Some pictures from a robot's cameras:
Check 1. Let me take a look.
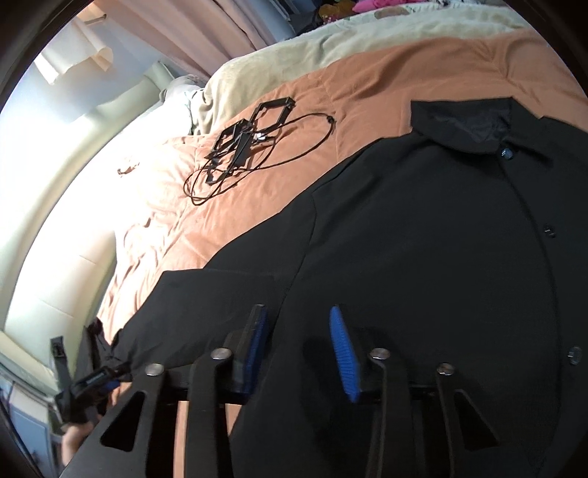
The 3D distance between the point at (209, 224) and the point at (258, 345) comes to 0.331 metres.
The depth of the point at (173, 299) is 0.243 metres.
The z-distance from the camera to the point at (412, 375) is 0.066 metres.
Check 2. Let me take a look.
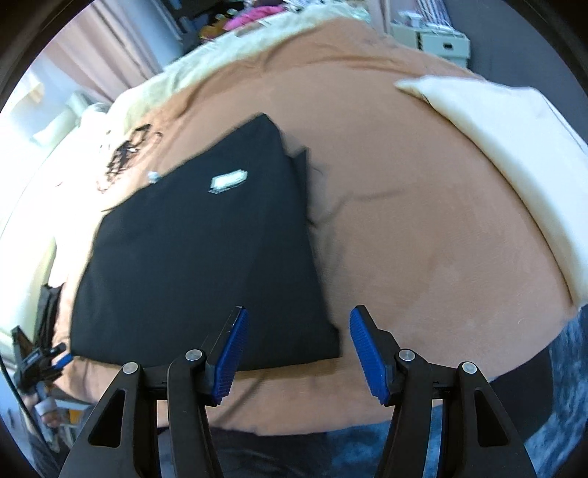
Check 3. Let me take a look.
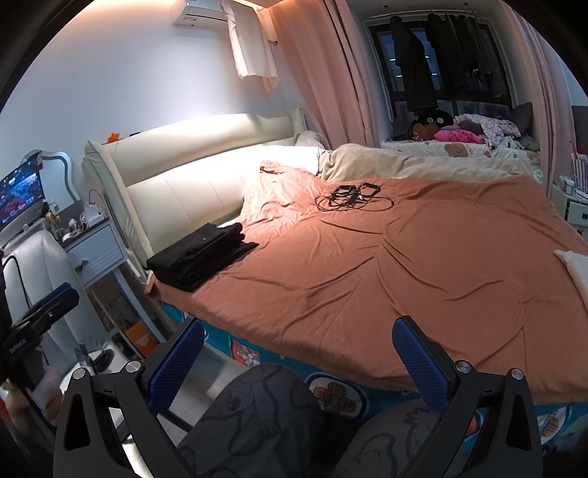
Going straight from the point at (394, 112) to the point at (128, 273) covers 2.537 metres.
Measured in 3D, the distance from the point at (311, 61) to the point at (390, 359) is 2.001 metres.
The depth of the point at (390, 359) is 0.298 metres.
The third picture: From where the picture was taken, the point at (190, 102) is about 1.263 metres away.
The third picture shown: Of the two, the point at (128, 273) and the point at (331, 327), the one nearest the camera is the point at (331, 327).
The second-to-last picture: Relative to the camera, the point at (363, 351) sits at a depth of 0.087 metres.
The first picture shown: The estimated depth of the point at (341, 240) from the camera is 0.174 metres.
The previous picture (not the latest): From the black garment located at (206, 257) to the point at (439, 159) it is 0.285 metres.
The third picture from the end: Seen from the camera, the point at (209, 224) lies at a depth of 0.374 metres.
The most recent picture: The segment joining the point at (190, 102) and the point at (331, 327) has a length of 1.754 metres.
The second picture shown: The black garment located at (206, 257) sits 0.207 metres from the camera.
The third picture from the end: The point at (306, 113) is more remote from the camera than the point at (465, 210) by 0.277 metres.
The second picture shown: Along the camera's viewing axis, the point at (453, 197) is 0.193 metres out.
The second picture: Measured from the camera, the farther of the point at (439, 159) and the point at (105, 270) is the point at (105, 270).
